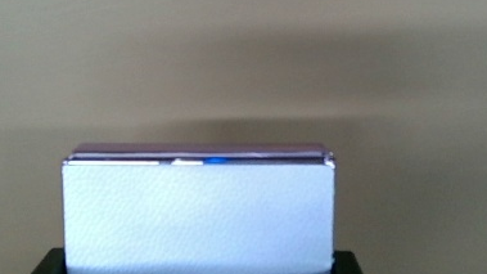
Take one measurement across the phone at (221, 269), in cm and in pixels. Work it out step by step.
True span ≈ 7.3 cm
Endpoints: (67, 269), (330, 269)
Span in the image = 330 − 67 = 263 px
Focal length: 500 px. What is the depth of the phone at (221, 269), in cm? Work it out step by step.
Distance = focal length × true span ÷ span in the image = 500 × 7.3 ÷ 263 = 13.9 cm
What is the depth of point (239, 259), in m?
0.136
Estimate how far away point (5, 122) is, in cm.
21.0
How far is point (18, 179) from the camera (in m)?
0.214
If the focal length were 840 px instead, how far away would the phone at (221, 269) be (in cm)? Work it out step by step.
Distance = focal length × true span ÷ span in the image = 840 × 7.3 ÷ 263 = 23.3 cm
